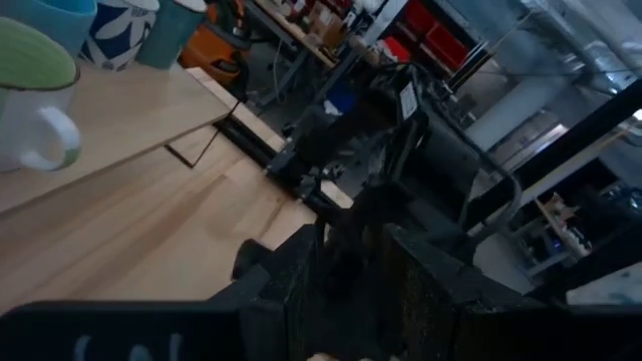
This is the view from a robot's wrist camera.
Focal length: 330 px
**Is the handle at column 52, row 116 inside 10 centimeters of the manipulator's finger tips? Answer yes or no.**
No.

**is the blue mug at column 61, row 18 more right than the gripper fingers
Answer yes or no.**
No.

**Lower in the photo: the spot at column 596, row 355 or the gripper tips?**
The spot at column 596, row 355.

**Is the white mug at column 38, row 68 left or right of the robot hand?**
left

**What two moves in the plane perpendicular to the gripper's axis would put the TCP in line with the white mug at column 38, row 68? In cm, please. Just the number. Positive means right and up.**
-24.2, 5.4

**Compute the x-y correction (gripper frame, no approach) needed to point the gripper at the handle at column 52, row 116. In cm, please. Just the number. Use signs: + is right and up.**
-21.0, 2.1

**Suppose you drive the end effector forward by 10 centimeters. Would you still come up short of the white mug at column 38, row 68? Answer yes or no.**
Yes.

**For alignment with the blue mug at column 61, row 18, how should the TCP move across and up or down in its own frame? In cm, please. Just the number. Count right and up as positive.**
-26.6, 10.0

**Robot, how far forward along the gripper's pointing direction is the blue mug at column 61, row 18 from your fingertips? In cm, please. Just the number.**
25.2

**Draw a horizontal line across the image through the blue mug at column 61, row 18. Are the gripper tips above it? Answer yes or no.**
No.

